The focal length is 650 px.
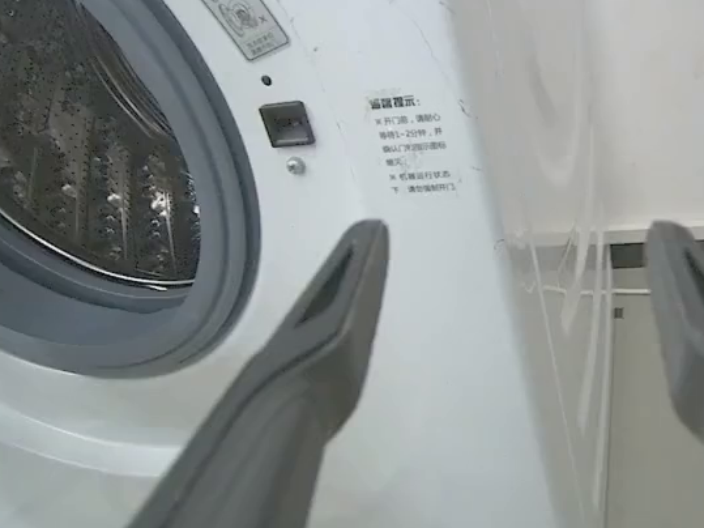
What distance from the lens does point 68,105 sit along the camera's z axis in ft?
1.831

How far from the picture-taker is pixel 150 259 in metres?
0.554

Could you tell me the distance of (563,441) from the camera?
0.400m

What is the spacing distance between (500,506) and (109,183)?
1.284ft

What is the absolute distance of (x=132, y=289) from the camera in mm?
559

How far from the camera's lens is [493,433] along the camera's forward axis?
0.359 metres

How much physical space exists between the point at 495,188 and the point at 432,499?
23.1 centimetres

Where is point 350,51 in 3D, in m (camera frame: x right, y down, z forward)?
(-0.001, -0.085, 0.257)

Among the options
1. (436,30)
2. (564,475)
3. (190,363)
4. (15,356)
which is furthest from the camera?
(15,356)

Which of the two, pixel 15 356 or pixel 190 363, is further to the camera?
pixel 15 356

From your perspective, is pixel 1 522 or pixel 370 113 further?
pixel 1 522

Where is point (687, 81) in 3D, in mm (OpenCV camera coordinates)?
(394, -216, 684)

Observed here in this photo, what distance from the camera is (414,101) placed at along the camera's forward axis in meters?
0.258

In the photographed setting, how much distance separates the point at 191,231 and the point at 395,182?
0.282 metres

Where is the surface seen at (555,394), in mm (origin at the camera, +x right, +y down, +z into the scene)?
(126, 82, 392)

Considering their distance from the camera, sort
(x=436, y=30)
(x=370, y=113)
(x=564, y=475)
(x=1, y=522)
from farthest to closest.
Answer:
(x=1, y=522) → (x=564, y=475) → (x=370, y=113) → (x=436, y=30)

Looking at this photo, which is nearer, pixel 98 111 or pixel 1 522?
pixel 98 111

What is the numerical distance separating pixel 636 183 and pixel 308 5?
660 mm

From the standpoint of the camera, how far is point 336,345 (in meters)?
0.087

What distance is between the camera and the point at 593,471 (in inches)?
21.22

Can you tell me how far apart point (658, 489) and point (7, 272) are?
59.9 centimetres

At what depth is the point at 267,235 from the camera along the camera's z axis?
363mm

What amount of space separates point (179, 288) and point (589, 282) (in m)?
0.353
